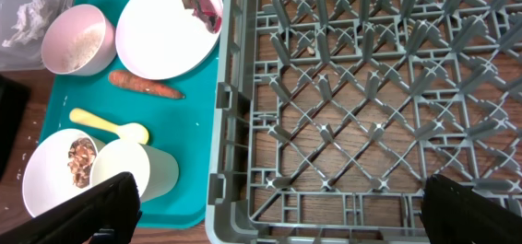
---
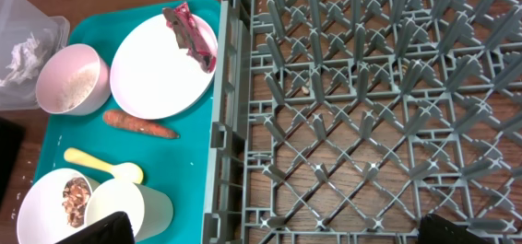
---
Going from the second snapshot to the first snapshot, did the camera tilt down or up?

Down.

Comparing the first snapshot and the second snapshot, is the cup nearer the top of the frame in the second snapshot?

No.

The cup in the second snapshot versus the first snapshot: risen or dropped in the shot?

Dropped.

